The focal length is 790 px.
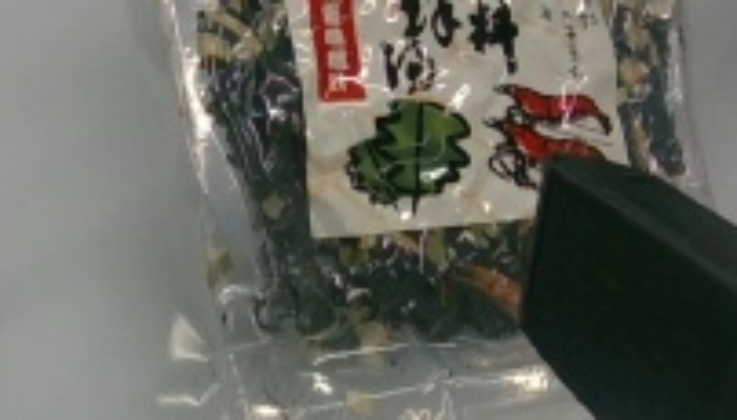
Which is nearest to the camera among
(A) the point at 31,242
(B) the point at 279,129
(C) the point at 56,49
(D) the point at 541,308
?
(D) the point at 541,308

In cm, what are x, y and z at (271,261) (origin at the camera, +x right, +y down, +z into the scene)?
(-2.6, 1.3, 20.7)

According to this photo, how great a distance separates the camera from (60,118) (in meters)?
0.275

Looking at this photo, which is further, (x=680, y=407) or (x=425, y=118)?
(x=425, y=118)

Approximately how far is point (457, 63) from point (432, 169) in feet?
0.101

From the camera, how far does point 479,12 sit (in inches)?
9.11

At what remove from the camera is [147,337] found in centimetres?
21.9

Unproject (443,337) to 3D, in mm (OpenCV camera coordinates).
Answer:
(19, 35, 225)

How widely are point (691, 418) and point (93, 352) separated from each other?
167 mm

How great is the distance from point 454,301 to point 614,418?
0.413 ft

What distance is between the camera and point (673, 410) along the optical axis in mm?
89

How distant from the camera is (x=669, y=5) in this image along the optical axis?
0.875 ft

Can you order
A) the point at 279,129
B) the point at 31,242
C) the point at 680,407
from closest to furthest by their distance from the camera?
the point at 680,407 → the point at 279,129 → the point at 31,242

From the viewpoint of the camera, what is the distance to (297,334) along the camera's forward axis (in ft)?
0.701

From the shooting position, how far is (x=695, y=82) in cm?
36.6

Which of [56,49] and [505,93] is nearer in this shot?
[505,93]

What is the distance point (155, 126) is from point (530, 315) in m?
0.203

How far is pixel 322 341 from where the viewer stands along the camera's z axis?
216 mm

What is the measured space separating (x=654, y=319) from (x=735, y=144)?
0.274m

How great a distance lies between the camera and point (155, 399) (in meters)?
0.207

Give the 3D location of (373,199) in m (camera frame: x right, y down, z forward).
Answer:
(0.001, -0.003, 0.214)

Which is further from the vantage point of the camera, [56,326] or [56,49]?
[56,49]

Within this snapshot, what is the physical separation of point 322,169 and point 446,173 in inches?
1.37
